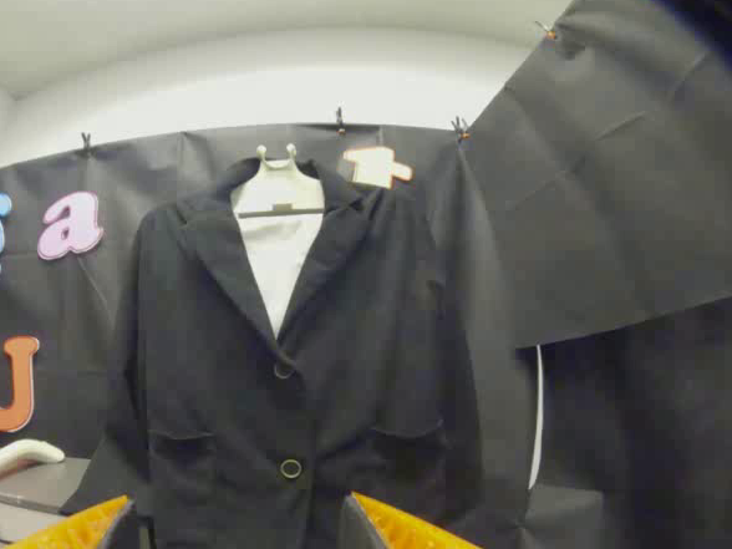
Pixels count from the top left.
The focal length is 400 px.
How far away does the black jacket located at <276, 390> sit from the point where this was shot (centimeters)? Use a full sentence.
Measured from the camera, the black jacket located at <276, 390> is 41.3 cm away.
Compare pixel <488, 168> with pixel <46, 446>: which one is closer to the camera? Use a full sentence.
Of pixel <488, 168> and pixel <46, 446>, the lower depth value goes to pixel <46, 446>.
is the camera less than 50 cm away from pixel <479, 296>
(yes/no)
No
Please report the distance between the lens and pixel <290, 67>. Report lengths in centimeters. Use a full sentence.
The range from the camera to pixel <290, 67> is 132.9 cm.
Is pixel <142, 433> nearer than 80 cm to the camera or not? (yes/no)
Yes
